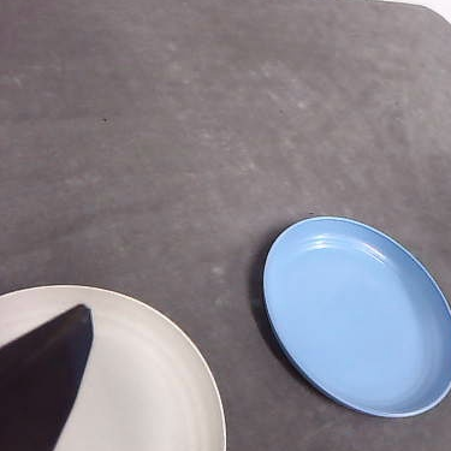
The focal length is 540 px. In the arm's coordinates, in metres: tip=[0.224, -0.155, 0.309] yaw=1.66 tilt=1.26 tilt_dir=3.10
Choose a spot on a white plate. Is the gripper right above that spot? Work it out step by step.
White plate: at (149, 403)
Where the gripper would land: below the picture
Gap right in the picture ≈ 0.002 m
Gap up in the picture ≈ 0.121 m
Picture right, in the arm's axes = (cos(yaw), sin(yaw)) = (cos(1.66), sin(1.66)) = (-0.089, 0.996)
Picture up, in the arm's axes = (-sin(yaw), cos(yaw)) = (-0.996, -0.089)
Move = gap right × picture right + gap up × picture up = 0.002 × (-0.089, 0.996) + 0.121 × (-0.996, -0.089) = (-0.121, -0.009) m
Target = tip + move = (0.224, -0.155) + (-0.121, -0.009) = (0.103, -0.164) m
Distance to move = √((-0.121)² + (-0.009)²) = 0.121 m
Lined up (within 0.02 m)? 0.121 ≥ 0.02, so no
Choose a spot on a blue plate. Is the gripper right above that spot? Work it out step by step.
Blue plate: at (360, 310)
Where the gripper would land: below the picture
Gap right in the picture ≈ 0.175 m
Gap up in the picture ≈ 0.245 m
Picture right, in the arm's axes = (cos(yaw), sin(yaw)) = (cos(1.66), sin(1.66)) = (-0.089, 0.996)
Picture up, in the arm's axes = (-sin(yaw), cos(yaw)) = (-0.996, -0.089)
Move = gap right × picture right + gap up × picture up = 0.175 × (-0.089, 0.996) + 0.245 × (-0.996, -0.089) = (-0.260, 0.152) m
Target = tip + move = (0.224, -0.155) + (-0.260, 0.152) = (-0.036, -0.003) m
Distance to move = √((-0.260)² + 0.152²) = 0.301 m
Lined up (within 0.02 m)? 0.301 ≥ 0.02, so no
